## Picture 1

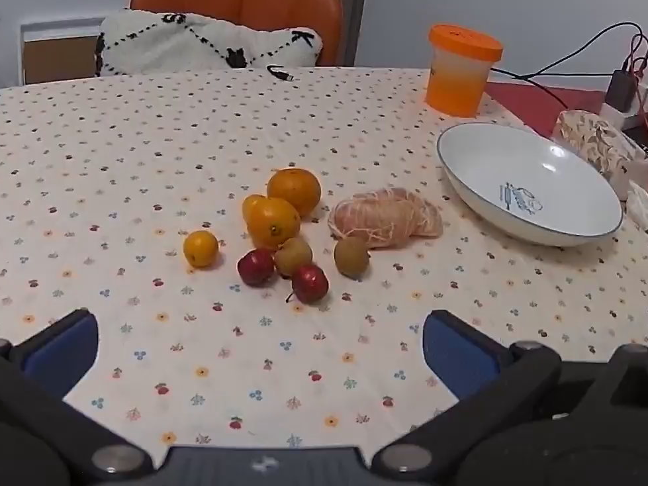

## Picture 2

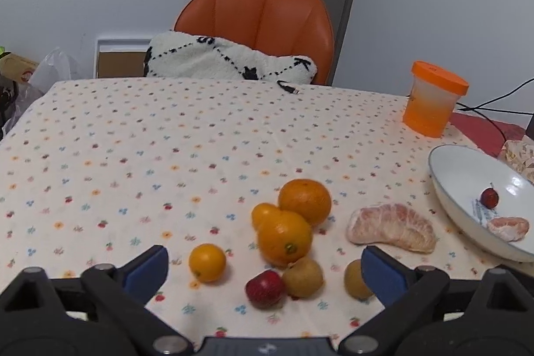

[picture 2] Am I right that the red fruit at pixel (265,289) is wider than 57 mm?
no
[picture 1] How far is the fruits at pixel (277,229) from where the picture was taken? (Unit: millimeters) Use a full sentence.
The camera is separated from the fruits at pixel (277,229) by 350 mm.
